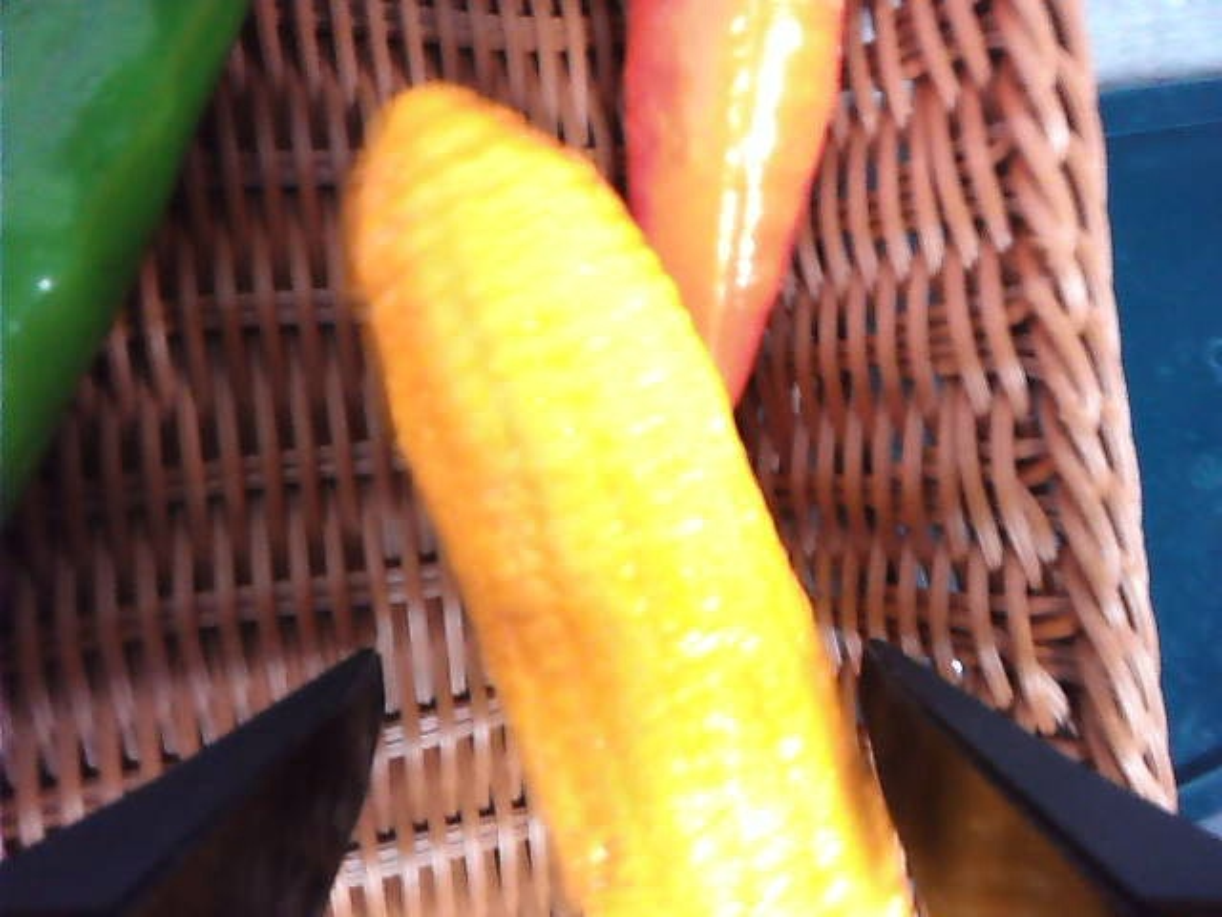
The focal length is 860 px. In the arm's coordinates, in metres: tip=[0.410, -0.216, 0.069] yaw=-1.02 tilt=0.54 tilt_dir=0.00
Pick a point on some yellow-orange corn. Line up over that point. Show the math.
Yellow-orange corn: at (594, 575)
Going straight down, the gripper lands at: (632, 667)
Offset right in the picture: about -0.009 m
Offset up in the picture: about 0.014 m
Picture right, in the arm's axes = (cos(yaw), sin(yaw)) = (cos(-1.02), sin(-1.02)) = (0.523, -0.852)
Picture up, in the arm's axes = (-sin(yaw), cos(yaw)) = (0.852, 0.523)
Move = offset right * picture right + offset up * picture up = -0.009 * (0.523, -0.852) + 0.014 * (0.852, 0.523) = (0.007, 0.015) m
New position = tip + move = (0.410, -0.216) + (0.007, 0.015) = (0.417, -0.201) m
Distance to move = sqrt(0.007^2 + 0.015^2) = 0.017 m
Lined up before moving (within 0.02 m)? 0.017 < 0.02, so yes
